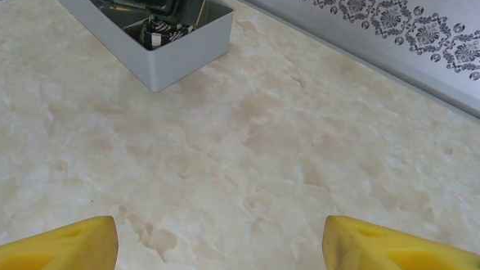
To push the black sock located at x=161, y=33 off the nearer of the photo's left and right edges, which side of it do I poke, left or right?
Right.
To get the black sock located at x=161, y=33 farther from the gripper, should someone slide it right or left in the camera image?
Left.
